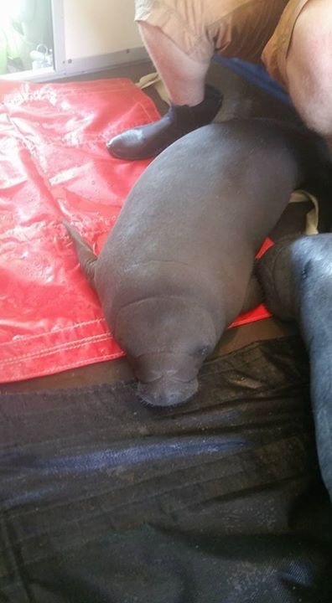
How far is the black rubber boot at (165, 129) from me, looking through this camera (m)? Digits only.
2.25
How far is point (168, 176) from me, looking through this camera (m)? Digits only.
1.92
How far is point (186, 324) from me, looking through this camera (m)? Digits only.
1.73
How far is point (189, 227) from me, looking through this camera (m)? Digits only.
1.81
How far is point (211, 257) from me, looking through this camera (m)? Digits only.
1.80
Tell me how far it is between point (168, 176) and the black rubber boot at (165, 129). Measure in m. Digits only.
0.36
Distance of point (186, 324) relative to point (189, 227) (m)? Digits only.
0.19
